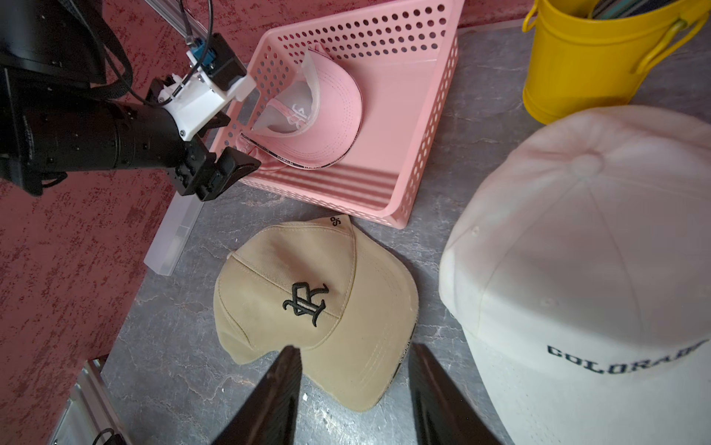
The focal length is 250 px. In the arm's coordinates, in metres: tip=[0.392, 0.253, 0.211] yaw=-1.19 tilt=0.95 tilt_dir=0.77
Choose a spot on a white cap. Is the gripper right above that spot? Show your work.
White cap: pixel (576, 266)
Going straight down, the gripper lands at: (440, 340)
Error right in the image ≈ 0.096 m
Error up in the image ≈ 0.041 m
Image right, in the arm's axes = (cos(yaw), sin(yaw)) = (cos(-1.19), sin(-1.19)) = (0.372, -0.928)
Image up, in the arm's axes = (-sin(yaw), cos(yaw)) = (0.928, 0.372)
Move = error right · image right + error up · image up = 0.096 · (0.372, -0.928) + 0.041 · (0.928, 0.372) = (0.074, -0.074) m
Target = tip + move = (0.392, 0.253) + (0.074, -0.074) = (0.466, 0.179) m
Length of the move = √(0.074² + (-0.074)²) = 0.105 m
Lined up (within 0.02 m)? 0.105 ≥ 0.02, so no
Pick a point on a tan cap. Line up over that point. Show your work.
Tan cap: pixel (312, 288)
Going straight down, the gripper lands at: (440, 340)
Error right in the image ≈ -0.117 m
Error up in the image ≈ 0.047 m
Image right, in the arm's axes = (cos(yaw), sin(yaw)) = (cos(-1.19), sin(-1.19)) = (0.372, -0.928)
Image up, in the arm's axes = (-sin(yaw), cos(yaw)) = (0.928, 0.372)
Move = error right · image right + error up · image up = -0.117 · (0.372, -0.928) + 0.047 · (0.928, 0.372) = (0.000, 0.126) m
Target = tip + move = (0.392, 0.253) + (0.000, 0.126) = (0.392, 0.379) m
Length of the move = √(0.000² + 0.126²) = 0.126 m
Lined up already (within 0.02 m)? 0.126 ≥ 0.02, so no
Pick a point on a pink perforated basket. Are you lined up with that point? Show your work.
Pink perforated basket: pixel (391, 42)
Going straight down, the gripper lands at: (440, 340)
Error right in the image ≈ -0.015 m
Error up in the image ≈ 0.365 m
Image right, in the arm's axes = (cos(yaw), sin(yaw)) = (cos(-1.19), sin(-1.19)) = (0.372, -0.928)
Image up, in the arm's axes = (-sin(yaw), cos(yaw)) = (0.928, 0.372)
Move = error right · image right + error up · image up = -0.015 · (0.372, -0.928) + 0.365 · (0.928, 0.372) = (0.333, 0.150) m
Target = tip + move = (0.392, 0.253) + (0.333, 0.150) = (0.725, 0.403) m
Length of the move = √(0.333² + 0.150²) = 0.365 m
Lined up (within 0.02 m)? 0.365 ≥ 0.02, so no
